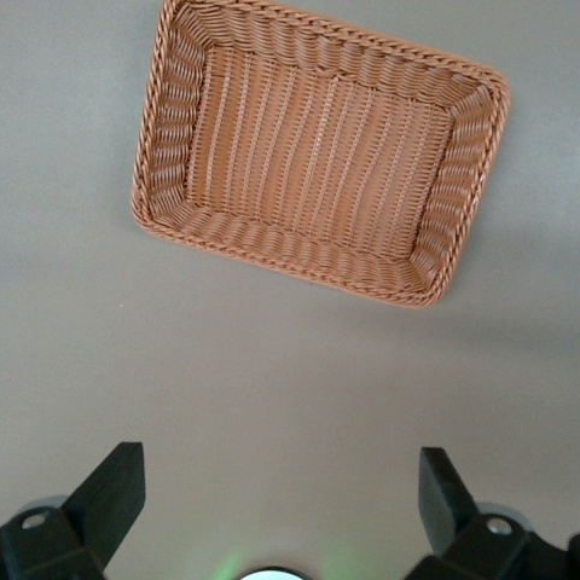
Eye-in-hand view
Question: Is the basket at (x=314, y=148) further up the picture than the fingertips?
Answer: Yes.

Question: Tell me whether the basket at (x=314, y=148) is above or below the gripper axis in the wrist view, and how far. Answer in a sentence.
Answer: In the gripper frame, the vertical correction needed to align with the basket is 7.6 inches up.

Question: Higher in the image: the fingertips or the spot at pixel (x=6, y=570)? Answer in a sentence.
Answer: The fingertips are higher in the image.

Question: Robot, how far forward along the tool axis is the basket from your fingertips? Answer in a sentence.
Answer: Measured along the approach axis, the fingertips are short of the basket by 14.7 inches.

